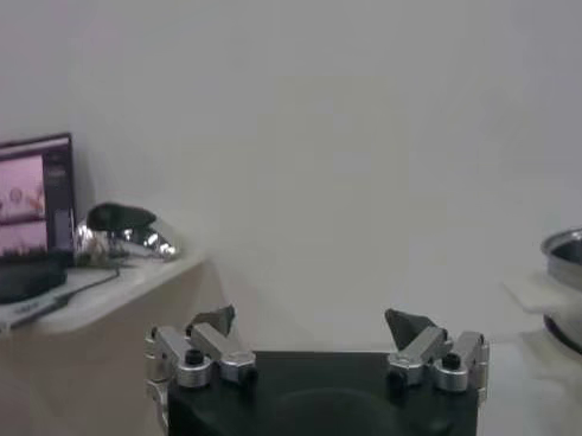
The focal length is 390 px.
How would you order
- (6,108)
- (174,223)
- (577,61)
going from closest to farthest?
(577,61) < (174,223) < (6,108)

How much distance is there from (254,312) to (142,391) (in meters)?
0.314

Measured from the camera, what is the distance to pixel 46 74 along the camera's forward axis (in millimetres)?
797

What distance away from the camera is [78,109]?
0.788 m

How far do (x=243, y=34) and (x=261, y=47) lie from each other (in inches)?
1.65

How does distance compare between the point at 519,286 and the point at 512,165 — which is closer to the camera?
the point at 519,286

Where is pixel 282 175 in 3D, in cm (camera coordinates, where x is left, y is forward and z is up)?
(1.5, 71.1, 7.6)

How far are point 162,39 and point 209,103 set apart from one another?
0.504 ft

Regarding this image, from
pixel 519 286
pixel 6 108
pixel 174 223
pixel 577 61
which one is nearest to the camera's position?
pixel 519 286

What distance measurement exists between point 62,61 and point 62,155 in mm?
195

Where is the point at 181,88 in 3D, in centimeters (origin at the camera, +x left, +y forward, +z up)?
(20.6, 73.8, 24.5)

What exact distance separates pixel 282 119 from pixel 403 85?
8.49 inches

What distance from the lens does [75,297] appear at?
48.7 centimetres

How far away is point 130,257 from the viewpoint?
2.290ft

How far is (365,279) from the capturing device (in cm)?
69.6

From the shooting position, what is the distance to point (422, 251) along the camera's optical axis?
67.2 cm

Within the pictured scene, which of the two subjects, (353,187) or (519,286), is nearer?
(519,286)

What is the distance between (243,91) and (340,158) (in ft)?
0.709

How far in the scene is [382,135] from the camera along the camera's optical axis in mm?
670

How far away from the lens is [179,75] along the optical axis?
73.7 cm

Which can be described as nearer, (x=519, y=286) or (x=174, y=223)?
(x=519, y=286)

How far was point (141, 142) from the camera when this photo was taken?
2.507 feet

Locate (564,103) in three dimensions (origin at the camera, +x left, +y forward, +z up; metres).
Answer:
(-0.437, 0.610, 0.182)
